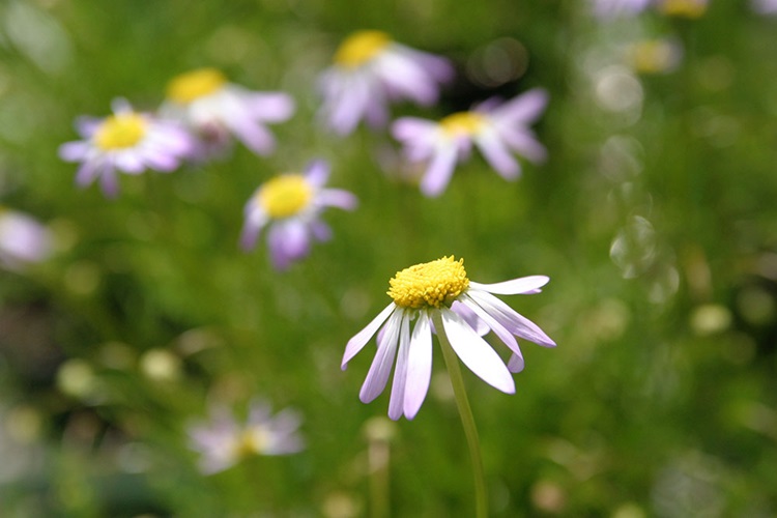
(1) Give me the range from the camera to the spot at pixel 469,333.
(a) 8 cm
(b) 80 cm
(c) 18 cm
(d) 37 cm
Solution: c
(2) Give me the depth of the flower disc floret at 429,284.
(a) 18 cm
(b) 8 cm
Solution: a
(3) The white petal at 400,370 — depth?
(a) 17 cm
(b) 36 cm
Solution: a
